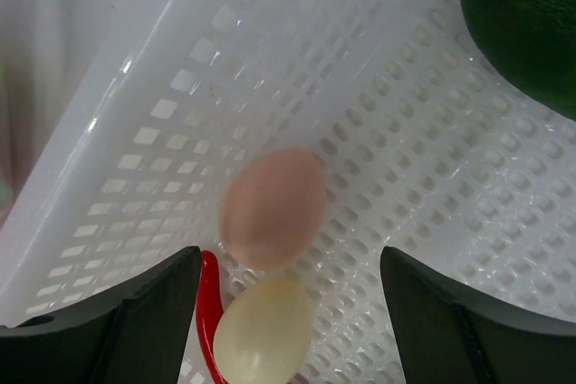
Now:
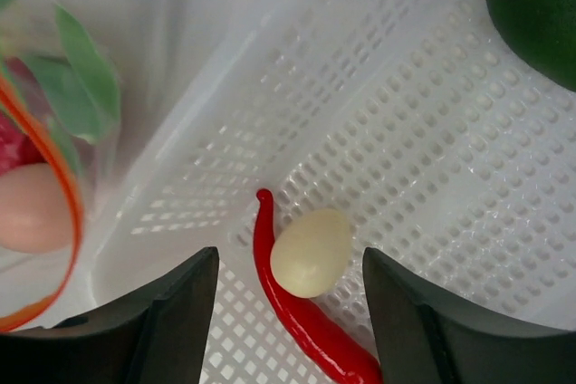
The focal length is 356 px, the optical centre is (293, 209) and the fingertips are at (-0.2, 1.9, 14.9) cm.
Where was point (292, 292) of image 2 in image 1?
out of view
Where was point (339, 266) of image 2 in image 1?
[299, 352]
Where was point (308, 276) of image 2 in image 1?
[262, 366]
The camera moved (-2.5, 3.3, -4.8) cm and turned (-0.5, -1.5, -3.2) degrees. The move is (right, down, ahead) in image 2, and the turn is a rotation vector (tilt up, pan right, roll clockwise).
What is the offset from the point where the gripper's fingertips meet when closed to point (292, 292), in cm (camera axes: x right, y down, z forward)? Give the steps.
Match in image 1: out of view, so can't triangulate
Estimated depth: about 22.1 cm
Right of the camera = (x - centre x) * depth / focal length = (292 - 293) * 22.1 / 356 = -0.1 cm
Down from the camera = (y - centre y) * depth / focal length = (292 - 209) * 22.1 / 356 = 5.2 cm
From the fingertips = (right, down, depth) - fingertips = (-0.1, 5.2, 22.1) - (-0.2, 1.9, 14.9) = (0.1, 3.3, 7.2) cm
Would closing now pinch that exact spot? no
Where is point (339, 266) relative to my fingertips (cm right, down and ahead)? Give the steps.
Match in image 1: (299, 352)
Lens distortion: small
Corrected for the turn = (299, 352) rotated by (0.5, 1.5, 3.2) degrees = (300, 349)
Shift in y = 349 - 266 = 83 px
Pixels from centre = 349 - 209 = 140 px
Depth = (focal length * move down - pixels from centre * move ahead) / shift = (356 * 3.3 - 140 * (-4.8)) / 83 = (1174.8 - (-672)) / 83 = 1846.8 / 83 = 22.3 cm
Right of the camera = (x - centre x) * depth / focal length = (339 - 293) * 22.3 / 356 = 2.9 cm
Down from the camera = (y - centre y) * depth / focal length = (266 - 209) * 22.3 / 356 = 3.6 cm
From the fingertips = (right, down, depth) - fingertips = (2.9, 3.6, 22.3) - (-0.2, 1.9, 14.9) = (3.1, 1.7, 7.4) cm
Would closing now pinch that exact spot? no
